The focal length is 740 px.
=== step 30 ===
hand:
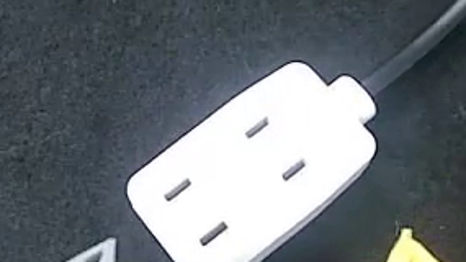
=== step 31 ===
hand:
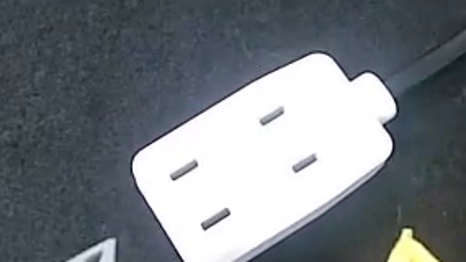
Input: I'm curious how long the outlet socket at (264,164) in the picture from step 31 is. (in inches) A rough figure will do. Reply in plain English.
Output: Judging from the image, the outlet socket at (264,164) in the picture from step 31 is about 2 in long.
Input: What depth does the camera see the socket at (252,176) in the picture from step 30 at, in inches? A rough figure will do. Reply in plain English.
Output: The camera depth at the socket at (252,176) in the picture from step 30 is 6 in.
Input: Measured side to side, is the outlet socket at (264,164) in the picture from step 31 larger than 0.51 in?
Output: Yep.
